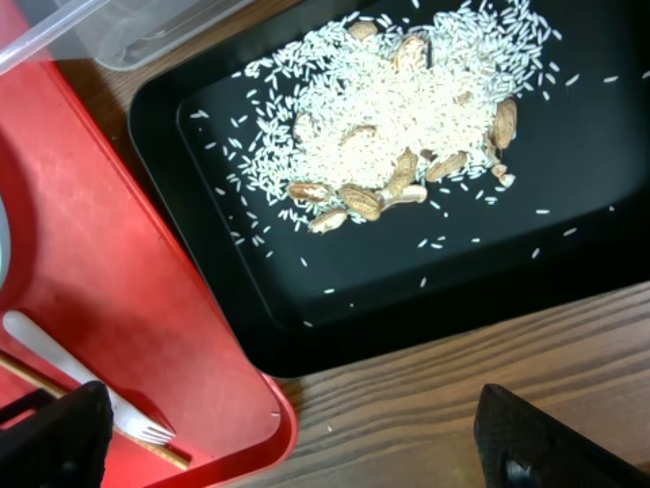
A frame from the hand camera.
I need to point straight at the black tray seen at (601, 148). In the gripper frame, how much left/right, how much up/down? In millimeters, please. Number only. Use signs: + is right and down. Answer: +164, -20
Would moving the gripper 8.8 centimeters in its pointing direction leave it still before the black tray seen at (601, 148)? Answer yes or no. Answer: yes
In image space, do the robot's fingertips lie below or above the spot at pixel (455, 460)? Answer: above
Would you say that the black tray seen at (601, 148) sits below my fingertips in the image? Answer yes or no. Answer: no
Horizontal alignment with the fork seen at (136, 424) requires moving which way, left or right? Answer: left
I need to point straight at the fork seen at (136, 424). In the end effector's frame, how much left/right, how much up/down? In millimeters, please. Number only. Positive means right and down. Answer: -123, +199
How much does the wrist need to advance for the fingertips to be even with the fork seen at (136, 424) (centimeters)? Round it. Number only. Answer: 18
